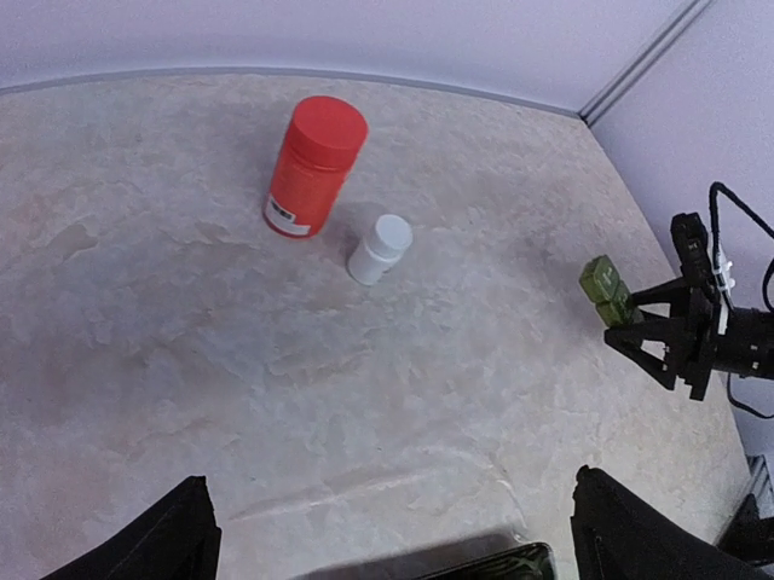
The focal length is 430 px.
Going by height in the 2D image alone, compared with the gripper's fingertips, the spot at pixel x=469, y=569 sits lower.
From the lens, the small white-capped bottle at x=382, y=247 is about 11.9 inches away.
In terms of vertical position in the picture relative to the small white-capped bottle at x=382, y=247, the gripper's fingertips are further down.
